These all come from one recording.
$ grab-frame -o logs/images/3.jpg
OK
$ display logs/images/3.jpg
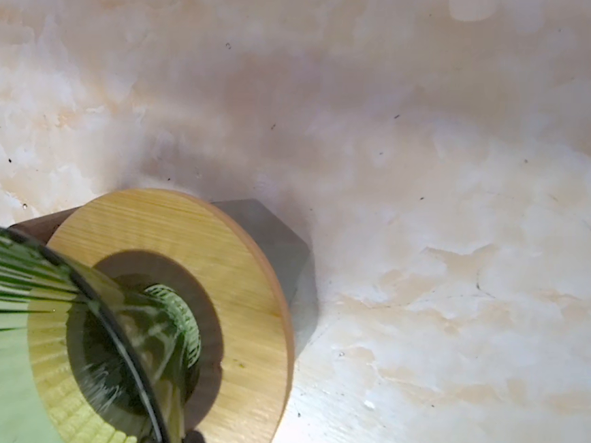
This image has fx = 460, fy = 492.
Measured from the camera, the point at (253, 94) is 0.249 meters away.
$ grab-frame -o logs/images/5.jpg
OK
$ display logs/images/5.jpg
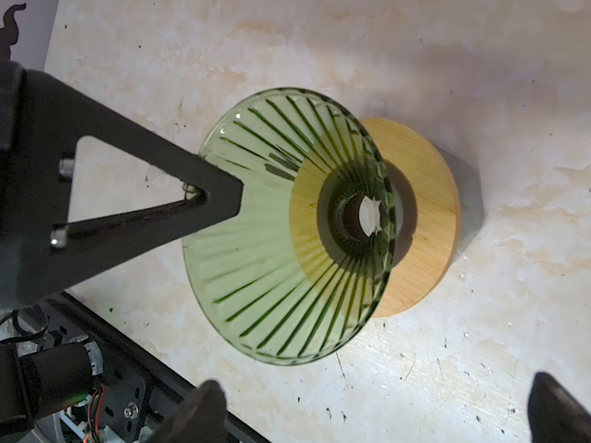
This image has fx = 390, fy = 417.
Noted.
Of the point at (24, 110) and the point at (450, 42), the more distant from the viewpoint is the point at (450, 42).
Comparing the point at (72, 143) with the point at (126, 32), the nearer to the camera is the point at (72, 143).
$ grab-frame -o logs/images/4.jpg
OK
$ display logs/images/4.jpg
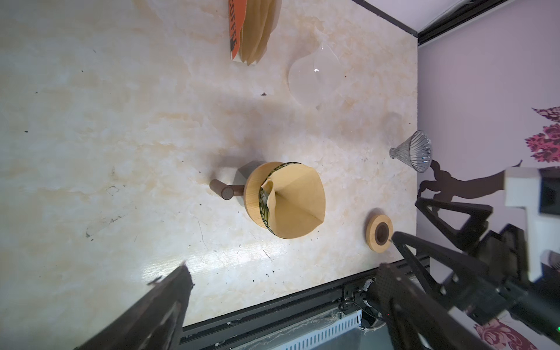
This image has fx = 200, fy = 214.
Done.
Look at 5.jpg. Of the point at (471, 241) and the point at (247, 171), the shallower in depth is the point at (247, 171).
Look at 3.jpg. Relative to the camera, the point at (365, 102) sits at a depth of 0.241 meters.
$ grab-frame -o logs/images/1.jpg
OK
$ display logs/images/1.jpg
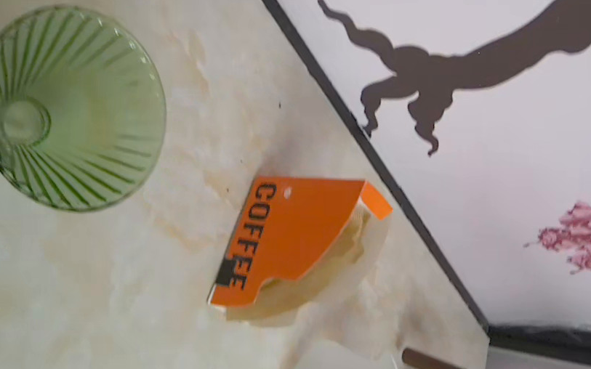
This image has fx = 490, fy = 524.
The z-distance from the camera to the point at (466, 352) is 0.826 meters.
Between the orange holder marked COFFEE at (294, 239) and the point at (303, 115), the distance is 0.159 meters.
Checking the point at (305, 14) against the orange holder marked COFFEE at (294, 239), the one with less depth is the orange holder marked COFFEE at (294, 239).
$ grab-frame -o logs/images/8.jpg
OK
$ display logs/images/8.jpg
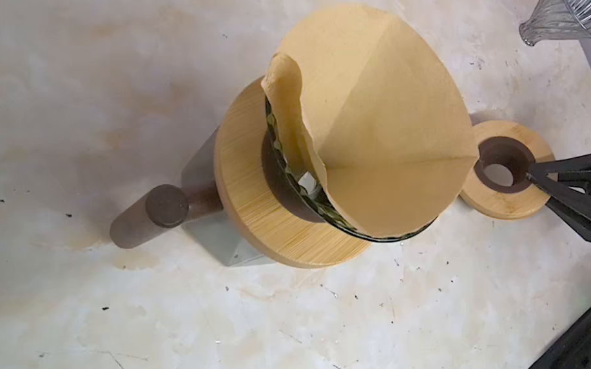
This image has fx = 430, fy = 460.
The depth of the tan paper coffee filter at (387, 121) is 0.213 meters.
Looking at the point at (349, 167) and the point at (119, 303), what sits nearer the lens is the point at (349, 167).
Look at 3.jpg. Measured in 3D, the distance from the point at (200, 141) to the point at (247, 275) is 0.133 meters.
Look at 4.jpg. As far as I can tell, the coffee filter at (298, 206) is 0.299 meters from the camera.
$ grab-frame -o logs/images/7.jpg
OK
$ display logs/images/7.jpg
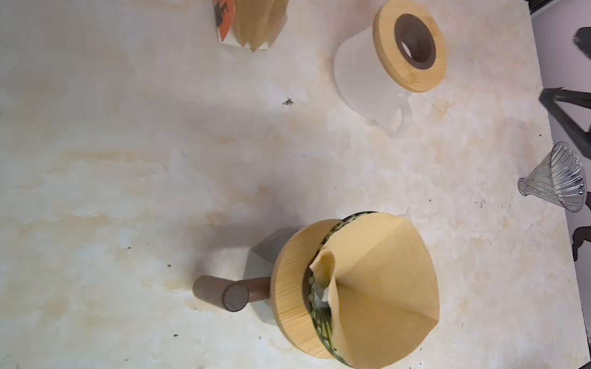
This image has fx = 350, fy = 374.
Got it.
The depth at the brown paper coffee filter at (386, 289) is 0.259 meters.
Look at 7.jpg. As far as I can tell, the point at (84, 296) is 0.313 meters from the camera.
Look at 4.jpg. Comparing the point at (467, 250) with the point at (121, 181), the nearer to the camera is the point at (467, 250).
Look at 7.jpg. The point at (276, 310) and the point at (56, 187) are 0.196 meters apart.
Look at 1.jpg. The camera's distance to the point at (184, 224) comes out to 0.387 meters.
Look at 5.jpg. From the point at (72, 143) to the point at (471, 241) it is 0.243 meters.
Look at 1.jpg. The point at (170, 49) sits 0.376 meters from the camera.
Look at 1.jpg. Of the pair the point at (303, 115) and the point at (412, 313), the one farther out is the point at (412, 313).
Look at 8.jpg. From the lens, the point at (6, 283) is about 0.252 meters away.
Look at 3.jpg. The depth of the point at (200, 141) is 0.255 meters.
